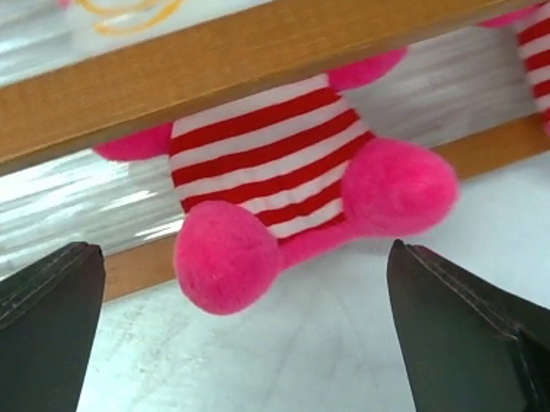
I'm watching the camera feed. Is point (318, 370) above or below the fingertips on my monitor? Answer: below
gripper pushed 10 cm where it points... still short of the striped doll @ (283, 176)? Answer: no
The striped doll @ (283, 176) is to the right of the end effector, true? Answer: yes
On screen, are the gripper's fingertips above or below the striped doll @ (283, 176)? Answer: below
